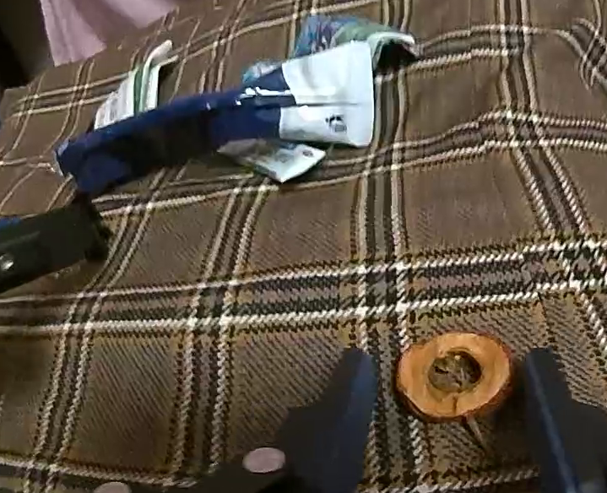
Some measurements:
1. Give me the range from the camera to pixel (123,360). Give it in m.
Close to 0.151 m.
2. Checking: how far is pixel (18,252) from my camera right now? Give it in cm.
Roughly 13.6 cm from the viewpoint.
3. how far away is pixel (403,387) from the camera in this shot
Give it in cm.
Roughly 11.8 cm.
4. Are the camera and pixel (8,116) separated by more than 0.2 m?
Yes
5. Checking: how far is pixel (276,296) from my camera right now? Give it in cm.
Looks like 15.2 cm.
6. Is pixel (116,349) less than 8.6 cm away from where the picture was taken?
No
